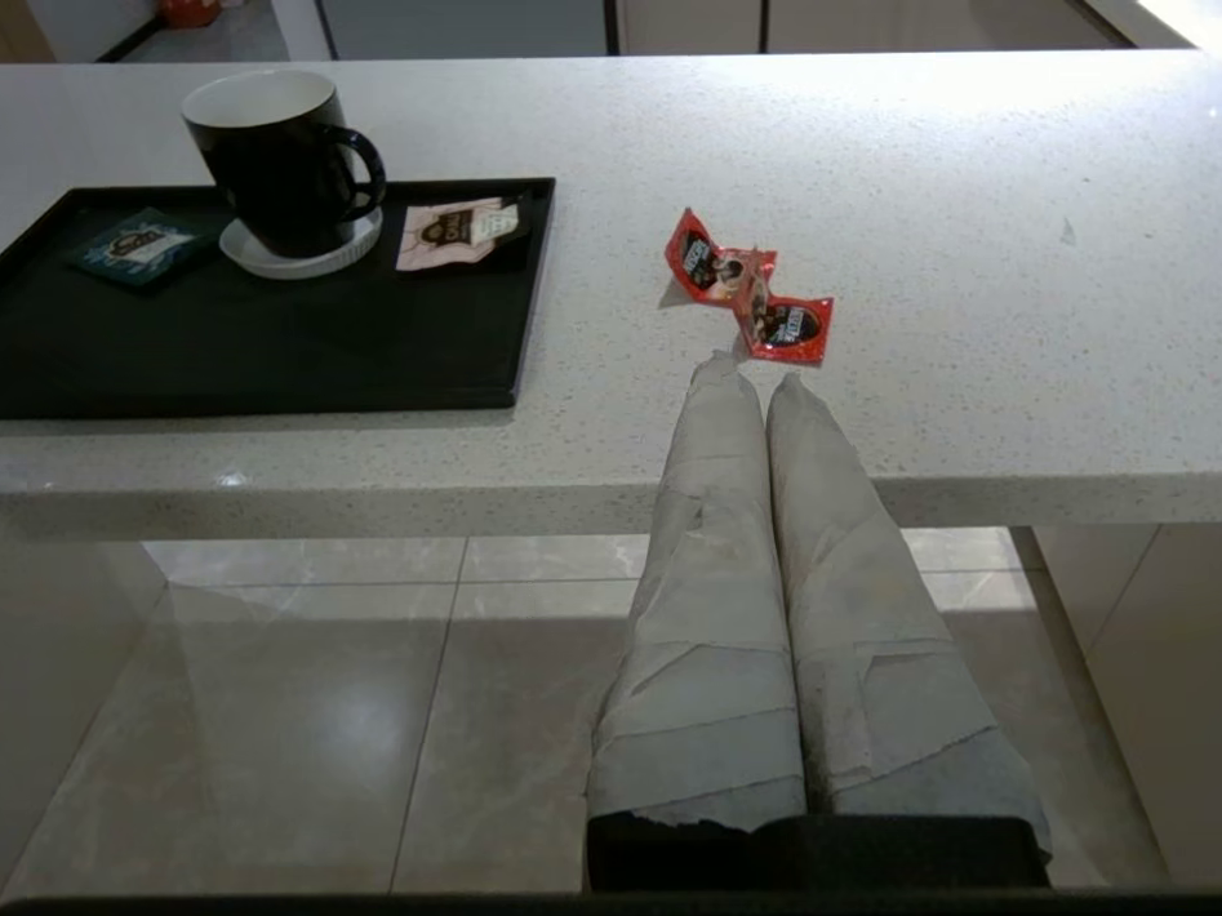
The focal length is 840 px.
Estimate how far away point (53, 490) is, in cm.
40.3
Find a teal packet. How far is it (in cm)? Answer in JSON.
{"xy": [146, 243], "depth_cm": 54.3}
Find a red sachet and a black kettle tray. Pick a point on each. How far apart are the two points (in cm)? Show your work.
Red sachet: at (782, 320), depth ≈ 48.6 cm
Black kettle tray: at (53, 343), depth ≈ 46.7 cm
Difference across the image ≈ 41.1 cm
Depth difference = 48.6 - 46.7 = 1.9 cm
Distance = √(difference across the image² + depth difference²) = √(41.1² + 1.9²) = 41.1 cm
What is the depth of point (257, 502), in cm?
40.7
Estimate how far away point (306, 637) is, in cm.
139.7
